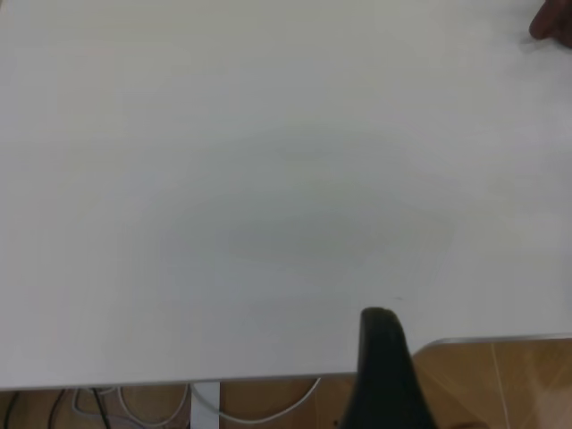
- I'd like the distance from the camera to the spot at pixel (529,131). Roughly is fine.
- Approximately 54 cm.
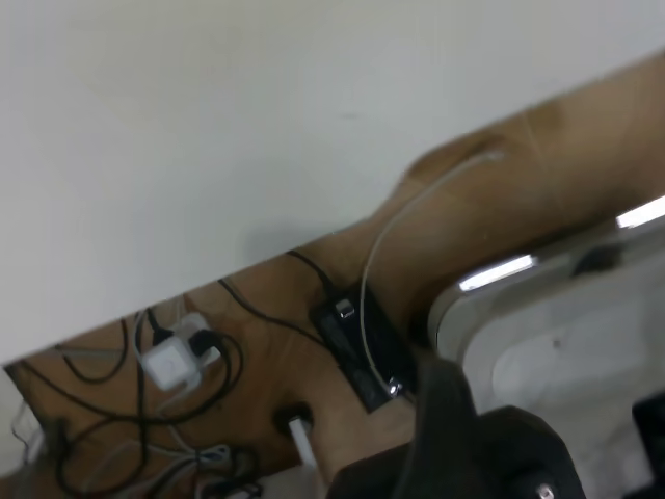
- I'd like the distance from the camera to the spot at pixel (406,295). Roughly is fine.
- Approximately 47 cm.
